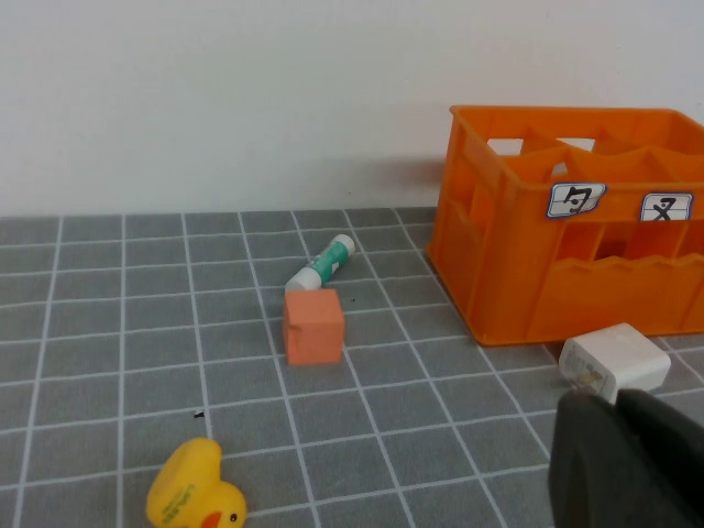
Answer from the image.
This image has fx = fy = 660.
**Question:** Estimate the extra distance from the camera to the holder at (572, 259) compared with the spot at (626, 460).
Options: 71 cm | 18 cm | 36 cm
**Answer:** 36 cm

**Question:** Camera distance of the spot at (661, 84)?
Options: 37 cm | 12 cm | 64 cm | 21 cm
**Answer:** 64 cm

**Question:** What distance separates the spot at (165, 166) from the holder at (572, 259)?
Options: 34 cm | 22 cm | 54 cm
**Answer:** 34 cm

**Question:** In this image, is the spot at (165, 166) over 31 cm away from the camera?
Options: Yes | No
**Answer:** Yes

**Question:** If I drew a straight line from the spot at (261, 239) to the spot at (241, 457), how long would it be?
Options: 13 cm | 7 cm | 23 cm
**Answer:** 23 cm

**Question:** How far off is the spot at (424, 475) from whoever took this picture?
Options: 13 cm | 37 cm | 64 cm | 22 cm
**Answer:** 37 cm

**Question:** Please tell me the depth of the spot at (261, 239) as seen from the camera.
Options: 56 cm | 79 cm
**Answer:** 56 cm

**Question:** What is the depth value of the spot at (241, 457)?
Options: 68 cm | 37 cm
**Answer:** 37 cm

